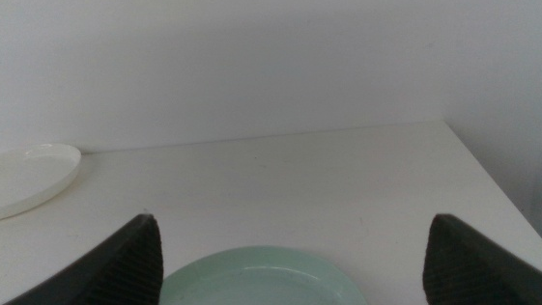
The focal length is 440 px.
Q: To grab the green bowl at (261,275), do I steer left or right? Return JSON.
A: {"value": "left"}
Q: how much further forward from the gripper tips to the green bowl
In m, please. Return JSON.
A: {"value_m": 0.216}
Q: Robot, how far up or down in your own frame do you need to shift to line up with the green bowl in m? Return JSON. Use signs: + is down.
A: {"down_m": 0.177}
